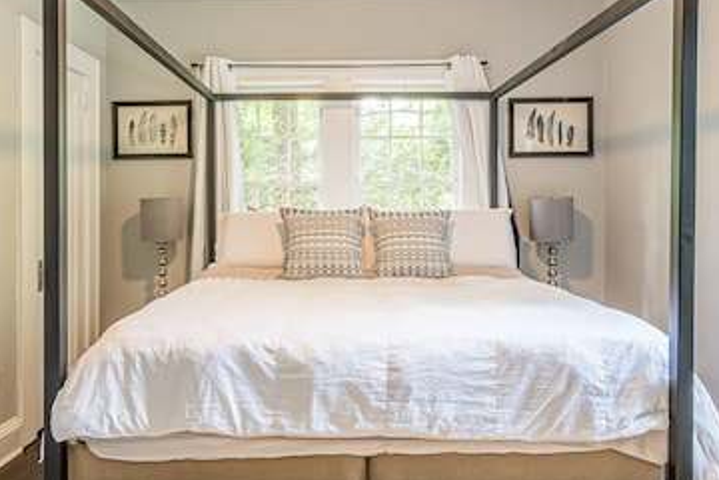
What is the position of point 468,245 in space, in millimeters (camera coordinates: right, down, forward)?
(578, 20, 2972)

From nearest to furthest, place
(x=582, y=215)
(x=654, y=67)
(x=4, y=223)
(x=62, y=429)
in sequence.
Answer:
(x=62, y=429)
(x=4, y=223)
(x=654, y=67)
(x=582, y=215)

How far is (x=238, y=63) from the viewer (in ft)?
11.3

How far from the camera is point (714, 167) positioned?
248cm

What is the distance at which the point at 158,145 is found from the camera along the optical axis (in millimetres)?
3508

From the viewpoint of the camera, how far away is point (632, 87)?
10.7 ft

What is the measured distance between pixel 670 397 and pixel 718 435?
0.18 meters

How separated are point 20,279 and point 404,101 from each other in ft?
7.87

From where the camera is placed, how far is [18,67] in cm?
256

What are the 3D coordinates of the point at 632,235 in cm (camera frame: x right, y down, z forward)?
(160, -4, 329)

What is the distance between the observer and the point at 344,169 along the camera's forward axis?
11.6ft

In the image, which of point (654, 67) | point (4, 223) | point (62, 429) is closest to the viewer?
point (62, 429)

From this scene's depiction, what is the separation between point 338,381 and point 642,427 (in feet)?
2.62

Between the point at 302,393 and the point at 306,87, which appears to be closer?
the point at 302,393

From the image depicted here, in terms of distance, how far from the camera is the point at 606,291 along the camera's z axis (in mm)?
3599

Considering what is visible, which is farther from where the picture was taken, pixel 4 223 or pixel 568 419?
pixel 4 223

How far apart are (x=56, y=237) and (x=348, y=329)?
2.63ft

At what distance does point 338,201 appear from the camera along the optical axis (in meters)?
3.58

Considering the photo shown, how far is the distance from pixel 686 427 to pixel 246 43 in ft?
10.1

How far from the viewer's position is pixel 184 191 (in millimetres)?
3544

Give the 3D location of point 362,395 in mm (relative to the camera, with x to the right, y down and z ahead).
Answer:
(6, 389, 1423)

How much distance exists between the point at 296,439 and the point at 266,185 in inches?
91.8

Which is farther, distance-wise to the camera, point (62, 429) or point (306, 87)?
point (306, 87)
